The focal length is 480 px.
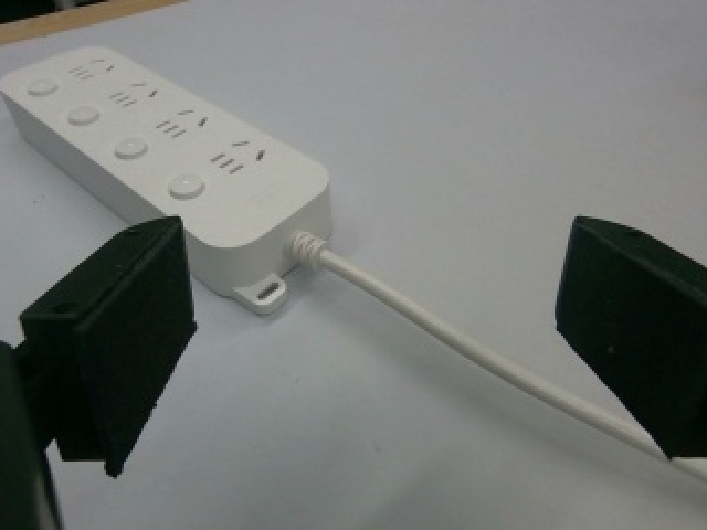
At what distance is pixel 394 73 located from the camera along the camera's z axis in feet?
1.112

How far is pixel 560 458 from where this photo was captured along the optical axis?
0.167 metres

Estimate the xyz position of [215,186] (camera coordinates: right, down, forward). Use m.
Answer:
(-0.061, -0.034, 0.209)

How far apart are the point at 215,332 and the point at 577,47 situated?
0.350 metres

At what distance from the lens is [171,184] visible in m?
0.207

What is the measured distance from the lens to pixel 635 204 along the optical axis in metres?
0.256

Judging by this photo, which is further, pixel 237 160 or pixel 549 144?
pixel 549 144

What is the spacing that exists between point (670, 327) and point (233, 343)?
0.508ft

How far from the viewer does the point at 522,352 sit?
0.640 ft

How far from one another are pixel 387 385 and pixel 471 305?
5.4 centimetres

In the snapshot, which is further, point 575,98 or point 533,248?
point 575,98

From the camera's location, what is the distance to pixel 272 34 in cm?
37.7

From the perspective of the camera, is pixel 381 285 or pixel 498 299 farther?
pixel 498 299

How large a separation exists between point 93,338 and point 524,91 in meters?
0.327

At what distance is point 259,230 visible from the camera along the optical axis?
19.3 centimetres

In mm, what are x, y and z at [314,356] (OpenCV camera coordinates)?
(-15, 36, 191)

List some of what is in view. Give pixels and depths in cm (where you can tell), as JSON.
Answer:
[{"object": "cable", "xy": [449, 341]}, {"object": "power strip", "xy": [162, 155], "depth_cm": 22.2}]

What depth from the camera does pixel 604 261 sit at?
90 mm
